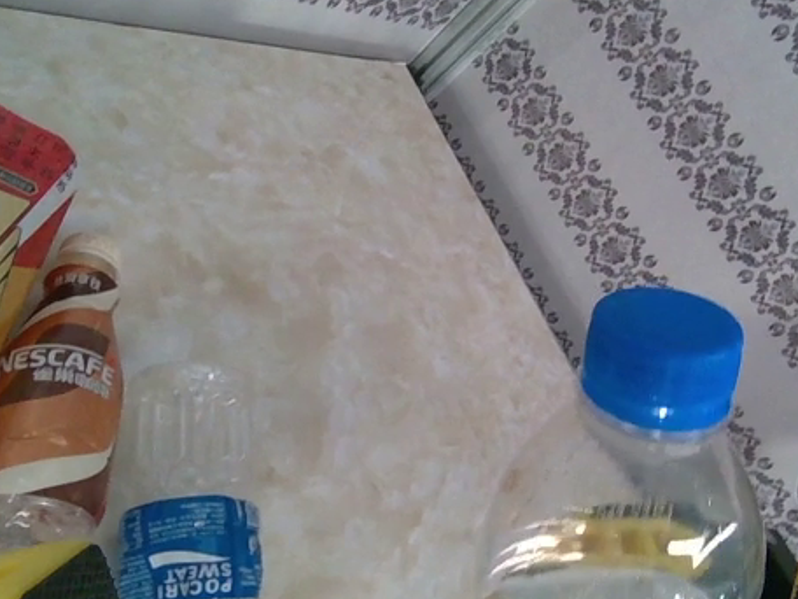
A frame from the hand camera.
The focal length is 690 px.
Is the x-value of the blue Pocari bottle at pixel (622, 573) larger than that of the red-and-tan bottle at pixel (34, 477) in the image? -> yes
If the aim is to nudge the red-and-tan bottle at pixel (34, 477) so it ends up nearer the blue Pocari bottle at pixel (622, 573), should the gripper contact the red-and-tan bottle at pixel (34, 477) on its left or right side from the camera's perspective? -> left
Suppose a radar at the camera lens pinged once. Would the echo off the red-and-tan bottle at pixel (34, 477) arrive before the echo off the blue Pocari bottle at pixel (622, 573)? -> no
